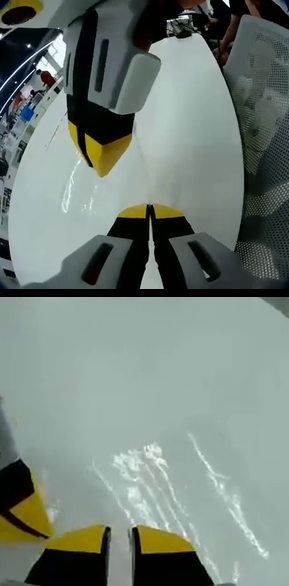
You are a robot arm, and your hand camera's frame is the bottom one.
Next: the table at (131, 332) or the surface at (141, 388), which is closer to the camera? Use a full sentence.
The table at (131, 332) and the surface at (141, 388) differ in depth, and the closer of them is the surface at (141, 388).
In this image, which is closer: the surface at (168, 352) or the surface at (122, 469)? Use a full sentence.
Of the surface at (168, 352) and the surface at (122, 469), the shallower in depth is the surface at (122, 469).
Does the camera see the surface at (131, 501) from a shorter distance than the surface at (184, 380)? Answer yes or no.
yes
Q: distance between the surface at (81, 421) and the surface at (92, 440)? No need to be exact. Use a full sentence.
The vector from the surface at (81, 421) to the surface at (92, 440) has a length of 29 mm.
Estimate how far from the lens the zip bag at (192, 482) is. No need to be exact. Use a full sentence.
The zip bag at (192, 482) has a depth from the camera of 255 mm.
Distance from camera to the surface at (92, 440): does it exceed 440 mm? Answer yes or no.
no
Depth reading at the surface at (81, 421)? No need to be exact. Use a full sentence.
The range from the camera to the surface at (81, 421) is 265 mm.
